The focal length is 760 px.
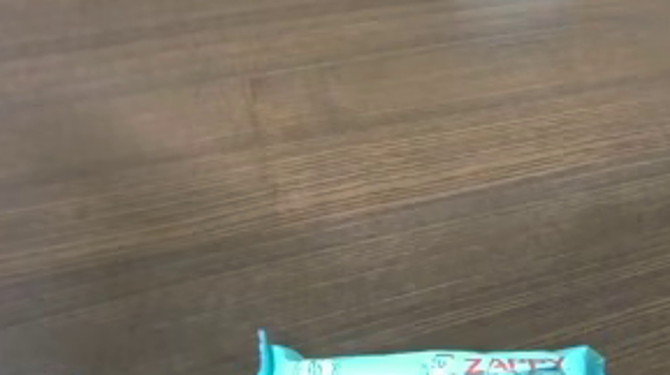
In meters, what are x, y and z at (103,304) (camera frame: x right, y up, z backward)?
(-0.082, -0.042, -0.301)

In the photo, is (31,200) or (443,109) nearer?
(31,200)

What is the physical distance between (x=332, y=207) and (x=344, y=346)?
7.0cm

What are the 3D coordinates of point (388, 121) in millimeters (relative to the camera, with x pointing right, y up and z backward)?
(27, 33, -371)

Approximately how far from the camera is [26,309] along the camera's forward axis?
300 mm

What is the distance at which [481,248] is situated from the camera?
0.314 metres

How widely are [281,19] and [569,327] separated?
9.50 inches

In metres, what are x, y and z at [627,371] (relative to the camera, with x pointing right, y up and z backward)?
(0.109, -0.070, -0.271)

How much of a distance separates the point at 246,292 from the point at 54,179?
10.4 cm

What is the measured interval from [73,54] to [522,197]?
237mm

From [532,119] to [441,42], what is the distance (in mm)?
76

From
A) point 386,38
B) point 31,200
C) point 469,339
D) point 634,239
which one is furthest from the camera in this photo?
point 386,38

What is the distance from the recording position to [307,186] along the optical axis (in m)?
0.341

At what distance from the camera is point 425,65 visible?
40.4 centimetres

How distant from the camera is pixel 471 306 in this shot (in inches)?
11.56

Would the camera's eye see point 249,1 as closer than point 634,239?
No

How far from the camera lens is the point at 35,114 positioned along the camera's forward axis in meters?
0.376

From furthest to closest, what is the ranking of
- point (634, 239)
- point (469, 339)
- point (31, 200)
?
point (31, 200) → point (634, 239) → point (469, 339)

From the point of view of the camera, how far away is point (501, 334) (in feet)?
0.934

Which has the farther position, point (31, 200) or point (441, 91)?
point (441, 91)

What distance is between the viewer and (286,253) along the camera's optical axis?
31.5 cm

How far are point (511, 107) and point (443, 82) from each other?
0.128ft

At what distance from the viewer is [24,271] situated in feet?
1.024
